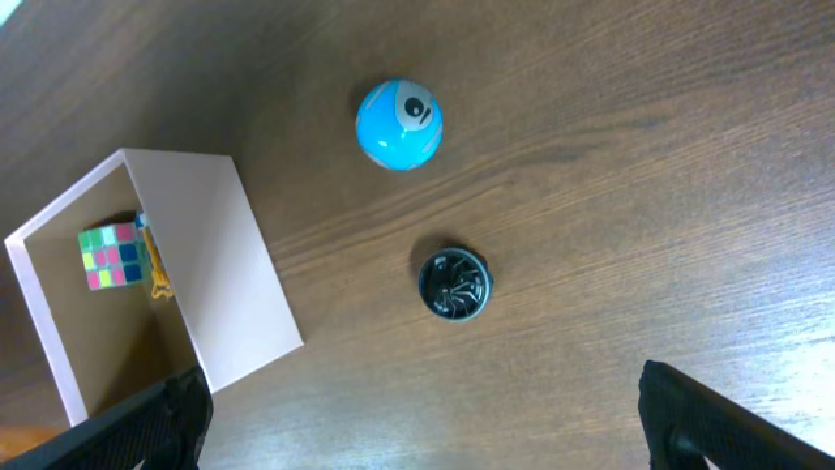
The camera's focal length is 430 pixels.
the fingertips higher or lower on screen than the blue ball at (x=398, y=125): Lower.
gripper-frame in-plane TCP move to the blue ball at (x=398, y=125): Left: 11 mm and up: 22 mm.
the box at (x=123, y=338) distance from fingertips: 448 mm.
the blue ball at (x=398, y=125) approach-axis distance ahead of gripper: 201 mm.
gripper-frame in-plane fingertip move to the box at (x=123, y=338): Left: 296 mm and down: 202 mm.
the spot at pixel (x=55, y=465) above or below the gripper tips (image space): Below.
